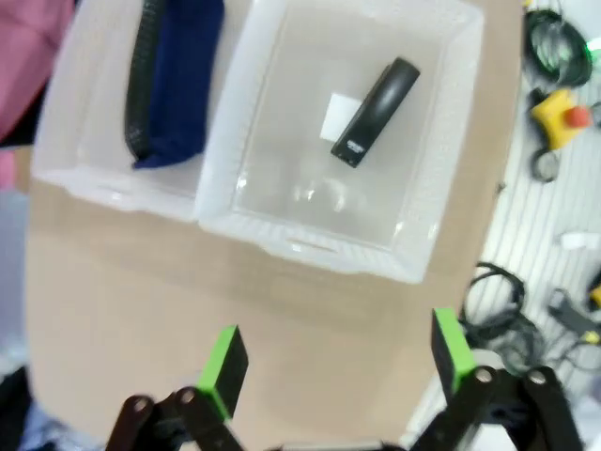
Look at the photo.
How far is it from the small black stapler seen at (375, 112) over to the dark navy zippered pouch seen at (179, 75)?

7.6 inches.

